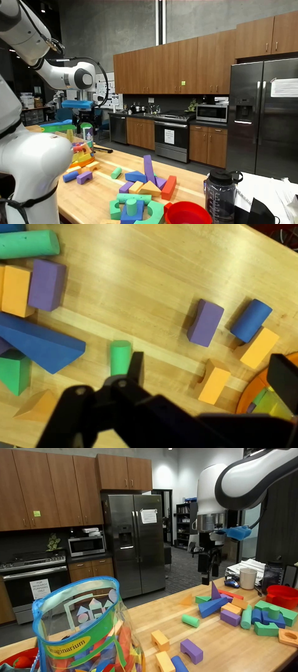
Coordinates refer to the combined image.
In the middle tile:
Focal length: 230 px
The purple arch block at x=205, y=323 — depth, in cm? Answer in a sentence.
The depth of the purple arch block at x=205, y=323 is 39.2 cm.
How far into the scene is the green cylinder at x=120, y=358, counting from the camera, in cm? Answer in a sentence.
Along the camera's viewing axis, the green cylinder at x=120, y=358 is 41.4 cm out.
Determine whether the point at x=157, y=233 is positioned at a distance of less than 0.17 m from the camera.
no
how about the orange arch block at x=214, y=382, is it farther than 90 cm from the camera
no
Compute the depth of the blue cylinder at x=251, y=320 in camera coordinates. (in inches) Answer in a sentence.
The depth of the blue cylinder at x=251, y=320 is 15.5 in.
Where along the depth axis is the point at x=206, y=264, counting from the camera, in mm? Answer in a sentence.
In this image, the depth of the point at x=206, y=264 is roughly 399 mm.
